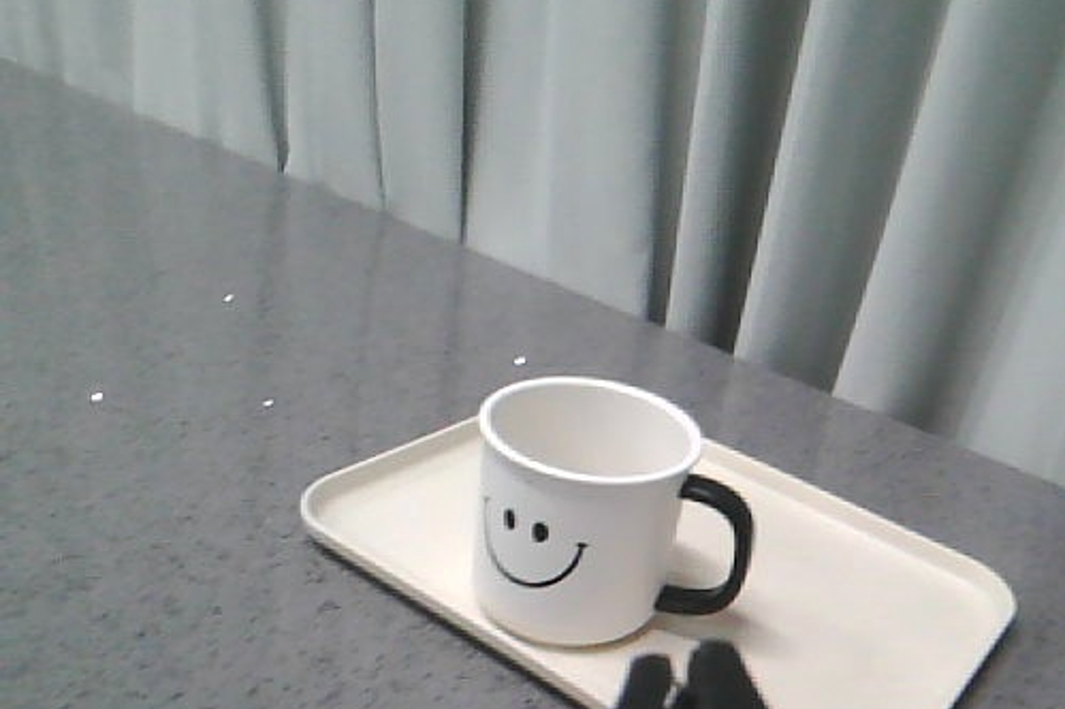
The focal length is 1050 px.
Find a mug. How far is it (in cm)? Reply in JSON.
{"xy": [577, 443], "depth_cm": 48.2}
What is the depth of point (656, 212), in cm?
78.9
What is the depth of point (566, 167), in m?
0.796
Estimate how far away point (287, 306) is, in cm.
71.5
